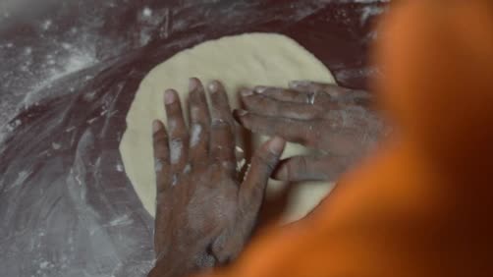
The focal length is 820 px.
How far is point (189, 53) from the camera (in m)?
0.795
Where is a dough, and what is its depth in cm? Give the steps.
Location: (234, 75)
Opposite edges: (128, 128), (334, 81)
Span in pixels = √((334 − 128)² + (128 − 81)²) = 211 px
True span ≈ 20.0 cm
Depth = focal length × true span ÷ span in pixels = 820 × 20.0 ÷ 211 = 77.7 cm
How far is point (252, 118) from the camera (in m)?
0.734
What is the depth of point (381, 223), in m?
0.574
